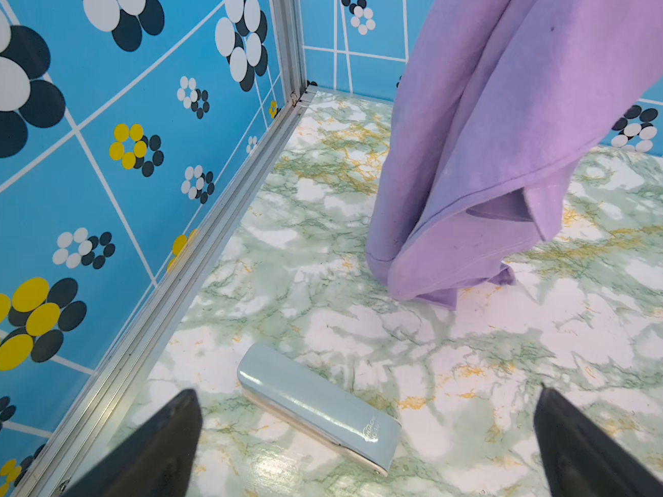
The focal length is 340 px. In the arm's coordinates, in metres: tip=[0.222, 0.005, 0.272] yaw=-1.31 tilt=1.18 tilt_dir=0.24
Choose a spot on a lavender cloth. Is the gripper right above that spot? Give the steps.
Lavender cloth: pixel (566, 14)
Going straight down, the gripper lands at: (343, 490)
Gap right in the image ≈ 0.086 m
Gap up in the image ≈ 0.130 m
Image right, in the arm's axes = (cos(yaw), sin(yaw)) = (cos(-1.31), sin(-1.31)) = (0.258, -0.966)
Image up, in the arm's axes = (-sin(yaw), cos(yaw)) = (0.966, 0.258)
Move = gap right × image right + gap up × image up = 0.086 × (0.258, -0.966) + 0.130 × (0.966, 0.258) = (0.148, -0.050) m
New position = tip + move = (0.222, 0.005) + (0.148, -0.050) = (0.370, -0.045) m
Length of the move = √(0.148² + (-0.050)²) = 0.156 m
Lined up (within 0.02 m)? 0.156 ≥ 0.02, so no
